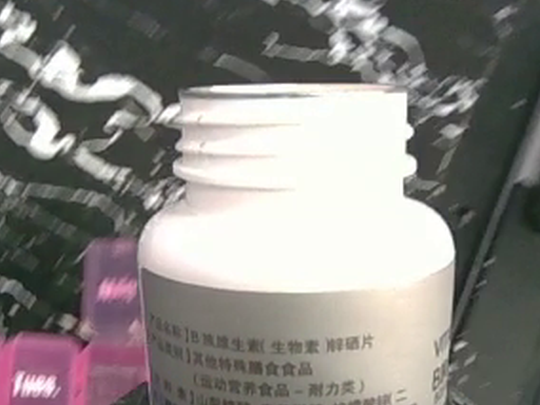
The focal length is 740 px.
Pixel column 430, row 151 sits 16.8 inches from the camera.
The distance between the lens and pixel column 535, row 307 is 14.9 inches.
Compared with pixel column 118, row 293, pixel column 77, row 166 is farther from the lens by 2.5 inches.
From the viewpoint of this photo, pixel column 54, row 18 is 16.2 inches away.
The camera is separated from pixel column 270, row 116 by 4.0 inches.
Pixel column 107, row 120 appears at a camera distance of 15.0 inches.
